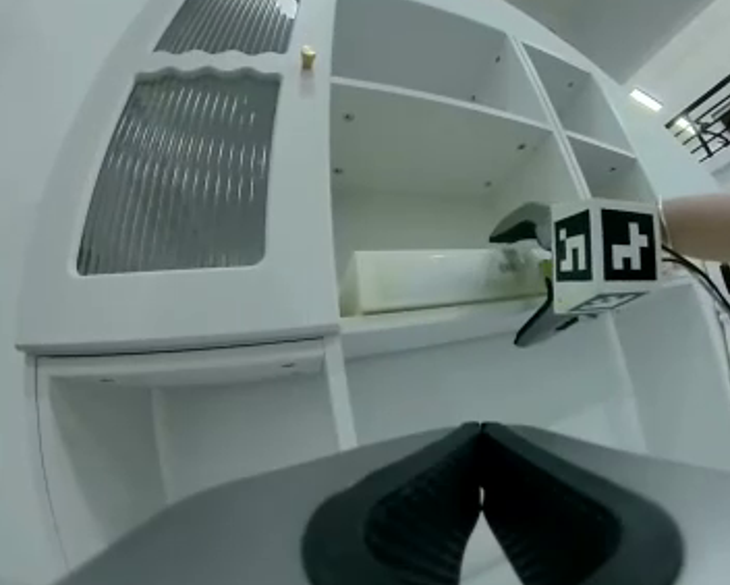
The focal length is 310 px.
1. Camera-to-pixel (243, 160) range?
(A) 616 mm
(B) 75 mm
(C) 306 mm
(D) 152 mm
(C)
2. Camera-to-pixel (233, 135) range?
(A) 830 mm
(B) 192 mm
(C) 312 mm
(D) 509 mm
(C)
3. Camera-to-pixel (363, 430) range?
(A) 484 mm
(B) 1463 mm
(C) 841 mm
(A)
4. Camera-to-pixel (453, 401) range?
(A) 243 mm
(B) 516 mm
(B)
